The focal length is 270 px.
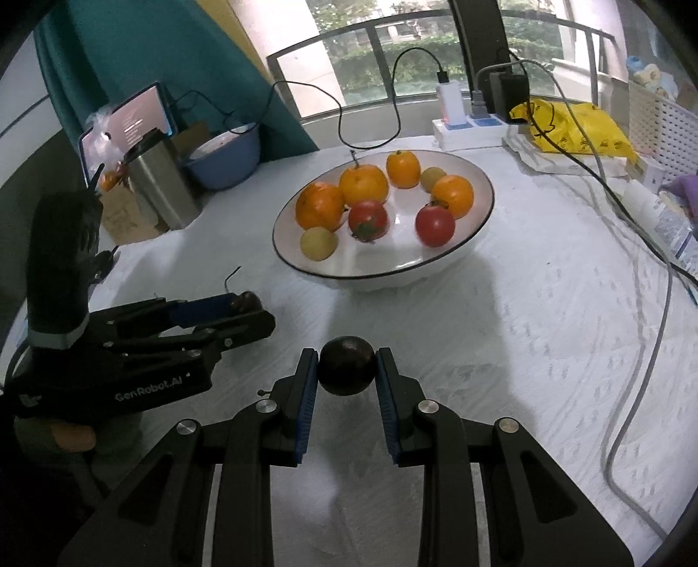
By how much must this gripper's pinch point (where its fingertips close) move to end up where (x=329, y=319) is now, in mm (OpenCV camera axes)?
(-11, -15, 43)

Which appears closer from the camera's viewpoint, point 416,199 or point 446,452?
point 446,452

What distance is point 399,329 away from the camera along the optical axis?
150 millimetres

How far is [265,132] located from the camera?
40.0 cm

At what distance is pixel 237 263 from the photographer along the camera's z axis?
251mm

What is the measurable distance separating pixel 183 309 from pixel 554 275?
256 mm

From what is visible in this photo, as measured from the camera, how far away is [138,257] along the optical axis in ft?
1.23

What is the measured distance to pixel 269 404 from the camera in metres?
0.08

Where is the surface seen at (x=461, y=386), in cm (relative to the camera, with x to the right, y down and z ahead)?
(5.7, 5.0, 11.6)

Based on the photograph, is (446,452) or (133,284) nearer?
(446,452)

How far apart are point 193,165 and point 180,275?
0.20 m

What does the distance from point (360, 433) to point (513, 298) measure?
11.3cm

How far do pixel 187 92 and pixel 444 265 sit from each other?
2.045 feet

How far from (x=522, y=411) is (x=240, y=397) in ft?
0.53

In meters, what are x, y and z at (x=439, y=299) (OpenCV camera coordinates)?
(0.057, 0.009, 0.154)

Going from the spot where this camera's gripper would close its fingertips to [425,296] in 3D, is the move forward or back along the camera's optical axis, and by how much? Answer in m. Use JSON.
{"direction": "forward", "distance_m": 0.030}

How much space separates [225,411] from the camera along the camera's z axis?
146mm

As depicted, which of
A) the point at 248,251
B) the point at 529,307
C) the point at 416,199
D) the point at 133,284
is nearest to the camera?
the point at 529,307

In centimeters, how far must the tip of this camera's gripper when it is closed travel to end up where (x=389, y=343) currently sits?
3.0

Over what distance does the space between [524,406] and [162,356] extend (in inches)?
6.65

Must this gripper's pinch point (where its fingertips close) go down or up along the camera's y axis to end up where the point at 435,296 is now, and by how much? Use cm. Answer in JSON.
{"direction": "up", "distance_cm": 2.9}

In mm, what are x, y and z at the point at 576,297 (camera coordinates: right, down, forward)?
(140, 8, 117)

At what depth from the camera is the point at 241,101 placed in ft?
1.18

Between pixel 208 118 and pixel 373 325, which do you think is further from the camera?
pixel 208 118

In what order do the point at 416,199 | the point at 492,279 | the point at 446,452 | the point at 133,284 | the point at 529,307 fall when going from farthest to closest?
the point at 133,284 → the point at 416,199 → the point at 492,279 → the point at 529,307 → the point at 446,452

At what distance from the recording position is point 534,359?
10.9cm

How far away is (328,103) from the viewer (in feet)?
5.52
